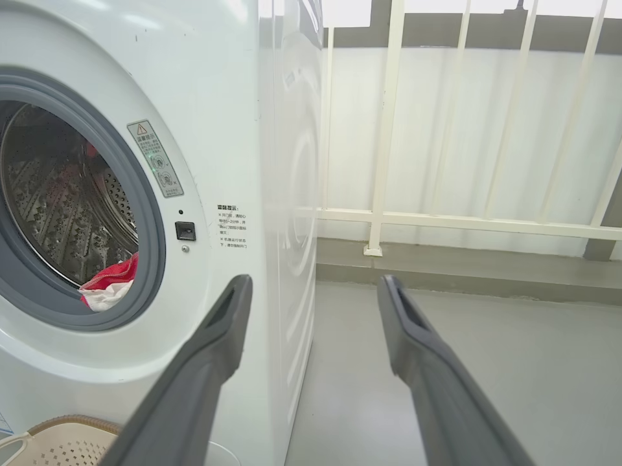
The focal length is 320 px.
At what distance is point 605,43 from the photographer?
93.9 cm

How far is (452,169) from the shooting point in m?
1.131

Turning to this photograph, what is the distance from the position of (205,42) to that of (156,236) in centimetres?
21.3

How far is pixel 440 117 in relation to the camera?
107.4cm

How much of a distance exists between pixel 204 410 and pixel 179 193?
1.014 feet

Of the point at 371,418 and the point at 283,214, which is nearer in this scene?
the point at 283,214

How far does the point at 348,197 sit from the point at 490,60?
628mm

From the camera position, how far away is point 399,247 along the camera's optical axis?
1284 mm

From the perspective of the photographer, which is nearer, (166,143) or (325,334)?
(166,143)

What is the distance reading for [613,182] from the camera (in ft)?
3.482

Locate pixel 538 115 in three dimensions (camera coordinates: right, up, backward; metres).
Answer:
(0.750, 0.388, -1.035)

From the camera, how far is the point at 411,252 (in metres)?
1.244

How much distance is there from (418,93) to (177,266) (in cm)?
99.5

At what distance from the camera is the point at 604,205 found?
1.092 meters

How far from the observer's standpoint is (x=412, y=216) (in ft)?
3.717

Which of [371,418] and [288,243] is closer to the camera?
[288,243]

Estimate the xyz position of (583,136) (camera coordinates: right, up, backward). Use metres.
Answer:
(0.917, 0.326, -1.051)

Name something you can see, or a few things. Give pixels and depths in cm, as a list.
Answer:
- railing (382, 129): 103.0 cm
